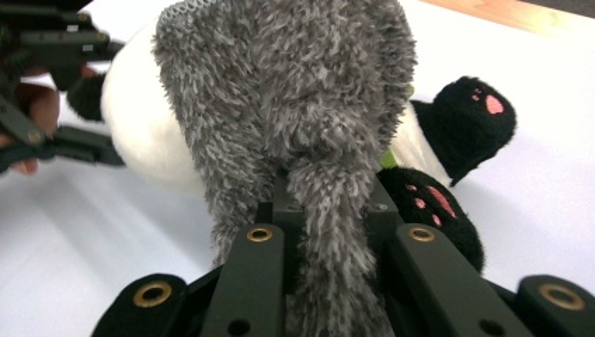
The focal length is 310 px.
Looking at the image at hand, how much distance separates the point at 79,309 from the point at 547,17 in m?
0.500

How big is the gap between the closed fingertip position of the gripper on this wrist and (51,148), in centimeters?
18.9

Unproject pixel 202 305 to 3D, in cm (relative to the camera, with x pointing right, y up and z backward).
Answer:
(-2.0, -3.0, -6.5)

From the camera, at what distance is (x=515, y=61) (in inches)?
10.56

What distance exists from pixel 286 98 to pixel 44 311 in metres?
0.279

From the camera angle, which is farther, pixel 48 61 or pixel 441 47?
pixel 441 47

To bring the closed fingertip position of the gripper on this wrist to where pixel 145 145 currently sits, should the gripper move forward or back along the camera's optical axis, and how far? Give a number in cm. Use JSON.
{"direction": "forward", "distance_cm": 5.2}

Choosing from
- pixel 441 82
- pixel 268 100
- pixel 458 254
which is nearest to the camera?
pixel 458 254

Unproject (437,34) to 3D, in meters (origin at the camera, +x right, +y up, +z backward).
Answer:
(0.137, 0.131, -0.297)

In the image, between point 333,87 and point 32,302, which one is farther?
point 32,302

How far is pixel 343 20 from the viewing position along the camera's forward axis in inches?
3.24

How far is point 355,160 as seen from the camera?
0.268ft

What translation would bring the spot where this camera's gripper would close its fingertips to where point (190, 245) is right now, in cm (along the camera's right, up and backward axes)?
(-9.3, -5.4, -12.6)

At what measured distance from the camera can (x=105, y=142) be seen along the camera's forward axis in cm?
21.2

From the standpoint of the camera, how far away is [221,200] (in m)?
0.095

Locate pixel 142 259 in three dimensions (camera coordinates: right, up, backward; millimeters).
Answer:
(-123, -72, -241)

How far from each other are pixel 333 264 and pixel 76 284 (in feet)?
0.854

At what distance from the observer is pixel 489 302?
52 millimetres

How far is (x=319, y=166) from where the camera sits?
83 mm

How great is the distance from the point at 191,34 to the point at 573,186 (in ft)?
0.867

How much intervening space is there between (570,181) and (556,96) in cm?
7.7

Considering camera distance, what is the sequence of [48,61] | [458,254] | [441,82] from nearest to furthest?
[458,254] < [48,61] < [441,82]

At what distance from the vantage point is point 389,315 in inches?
2.85

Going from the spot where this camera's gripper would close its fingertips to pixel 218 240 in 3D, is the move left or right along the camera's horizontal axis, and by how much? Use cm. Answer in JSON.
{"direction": "left", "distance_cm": 3.4}

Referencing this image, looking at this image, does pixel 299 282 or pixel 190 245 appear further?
pixel 190 245

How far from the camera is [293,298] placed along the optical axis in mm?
77

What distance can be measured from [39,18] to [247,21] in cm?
22.4
